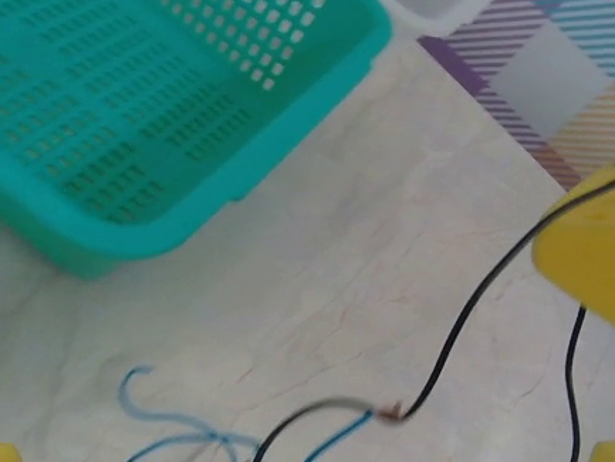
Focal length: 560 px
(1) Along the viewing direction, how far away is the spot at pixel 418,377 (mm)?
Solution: 350
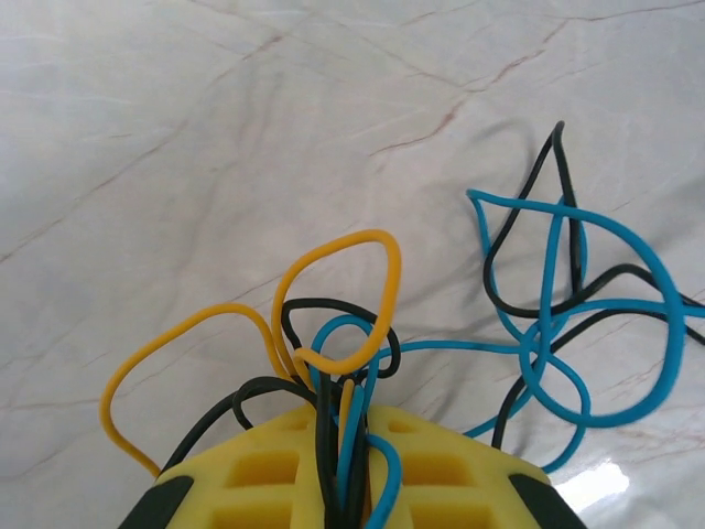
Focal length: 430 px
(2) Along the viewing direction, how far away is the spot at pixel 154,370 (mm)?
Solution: 110
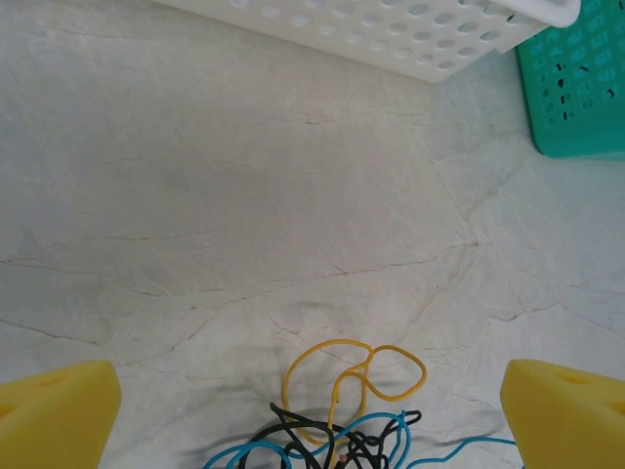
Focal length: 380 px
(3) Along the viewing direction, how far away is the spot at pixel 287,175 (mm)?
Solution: 192
